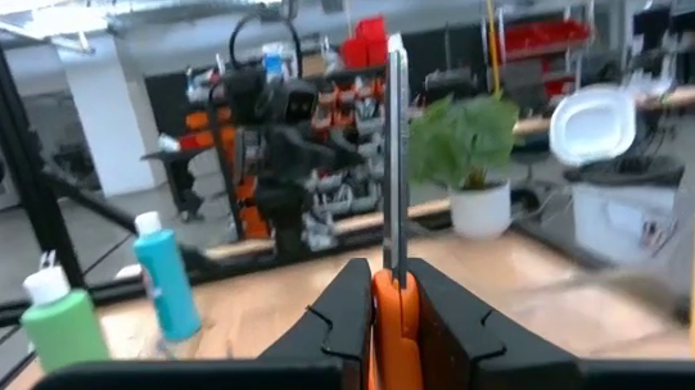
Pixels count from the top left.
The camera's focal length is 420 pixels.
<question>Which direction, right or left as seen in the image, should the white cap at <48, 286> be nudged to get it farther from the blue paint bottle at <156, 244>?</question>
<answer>left</answer>
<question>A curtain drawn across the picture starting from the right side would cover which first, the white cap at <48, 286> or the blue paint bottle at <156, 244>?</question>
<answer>the blue paint bottle</answer>
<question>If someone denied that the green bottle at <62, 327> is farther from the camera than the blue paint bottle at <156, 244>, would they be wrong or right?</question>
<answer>right</answer>
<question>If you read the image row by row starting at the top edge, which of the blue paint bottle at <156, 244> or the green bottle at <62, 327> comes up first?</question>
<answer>the blue paint bottle</answer>
